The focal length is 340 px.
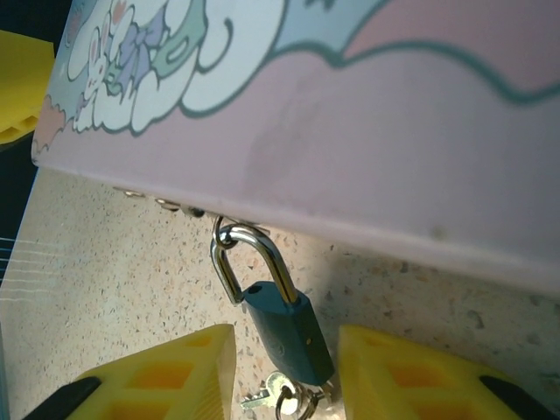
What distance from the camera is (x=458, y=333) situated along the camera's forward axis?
84 millimetres

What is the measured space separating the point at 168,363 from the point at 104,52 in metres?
0.077

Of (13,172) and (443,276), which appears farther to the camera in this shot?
(13,172)

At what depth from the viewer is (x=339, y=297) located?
10.9 centimetres

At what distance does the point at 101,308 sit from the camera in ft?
0.787

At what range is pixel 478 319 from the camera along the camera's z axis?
81 millimetres

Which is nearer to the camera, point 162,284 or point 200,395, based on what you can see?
point 200,395

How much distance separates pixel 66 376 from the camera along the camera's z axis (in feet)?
0.850

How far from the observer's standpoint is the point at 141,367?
0.226 ft

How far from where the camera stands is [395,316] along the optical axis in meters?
0.095

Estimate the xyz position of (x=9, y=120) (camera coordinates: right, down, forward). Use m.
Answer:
(-0.126, -0.043, 0.157)

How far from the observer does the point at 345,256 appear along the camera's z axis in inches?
4.36

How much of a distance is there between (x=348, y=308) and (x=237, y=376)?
0.058 meters

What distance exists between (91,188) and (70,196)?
65 mm

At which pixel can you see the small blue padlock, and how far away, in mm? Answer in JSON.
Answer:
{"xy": [284, 328], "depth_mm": 89}

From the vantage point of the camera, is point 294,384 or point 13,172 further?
point 13,172

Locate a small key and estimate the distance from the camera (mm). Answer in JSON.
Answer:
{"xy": [273, 395], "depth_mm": 115}

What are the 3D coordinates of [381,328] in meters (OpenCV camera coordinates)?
(0.028, 0.033, 0.097)
